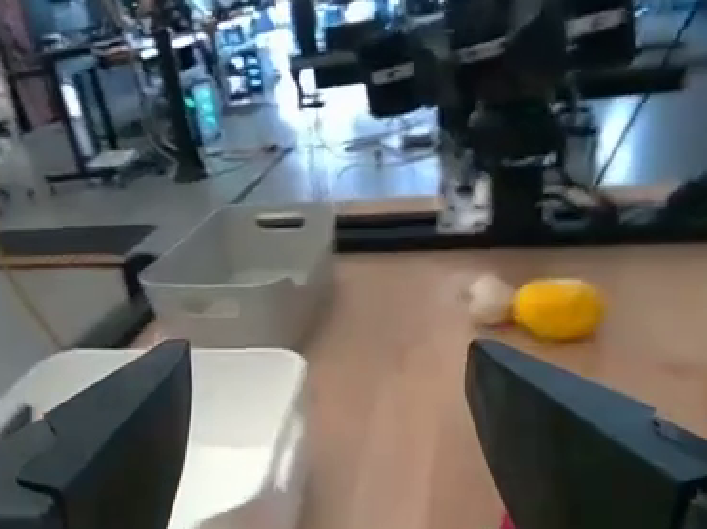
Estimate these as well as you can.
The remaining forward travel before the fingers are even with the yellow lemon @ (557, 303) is 34.4 cm.
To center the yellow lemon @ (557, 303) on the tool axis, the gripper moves 20.3 cm right and 13.3 cm down.
